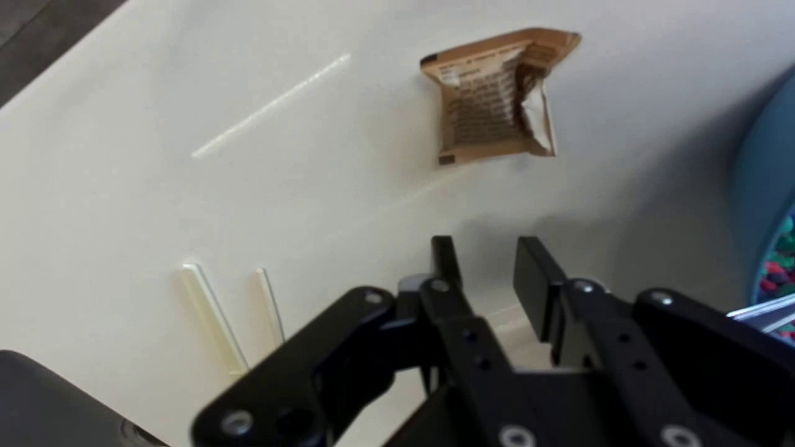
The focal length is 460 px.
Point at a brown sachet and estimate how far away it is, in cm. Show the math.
Position in the image: (487, 102)
Edge pixels: (498, 35), (509, 154)
Apparent size = sqrt((509 - 498)**2 + (154 - 35)**2) = 120 px
Real size ~ 4.6 cm
Distance from the camera = focal length * real size / apparent size = 460 * 4.6 / 120 = 17.6 cm
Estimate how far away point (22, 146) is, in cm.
19.8
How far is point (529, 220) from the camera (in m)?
0.22
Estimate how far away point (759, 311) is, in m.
0.17
